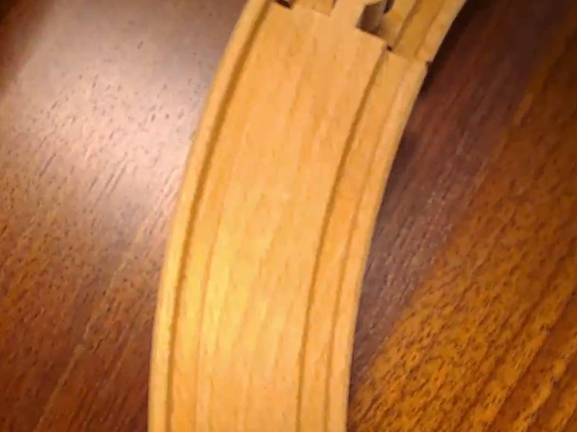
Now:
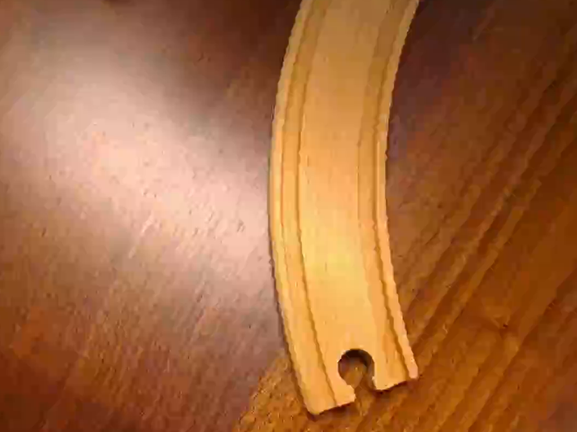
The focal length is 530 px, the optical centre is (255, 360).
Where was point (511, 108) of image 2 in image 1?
[570, 234]
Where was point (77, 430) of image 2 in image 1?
out of view
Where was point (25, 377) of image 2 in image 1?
out of view
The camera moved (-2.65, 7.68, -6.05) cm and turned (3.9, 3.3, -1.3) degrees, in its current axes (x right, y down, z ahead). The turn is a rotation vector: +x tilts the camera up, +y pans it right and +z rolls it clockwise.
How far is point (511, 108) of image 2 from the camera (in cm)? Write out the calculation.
Same point in image 1: (570, 234)
Lens distortion: too large to triangulate
Depth: about 19.4 cm
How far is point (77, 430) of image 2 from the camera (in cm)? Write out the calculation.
Same point in image 1: out of view, so can't triangulate
Depth: about 18.7 cm
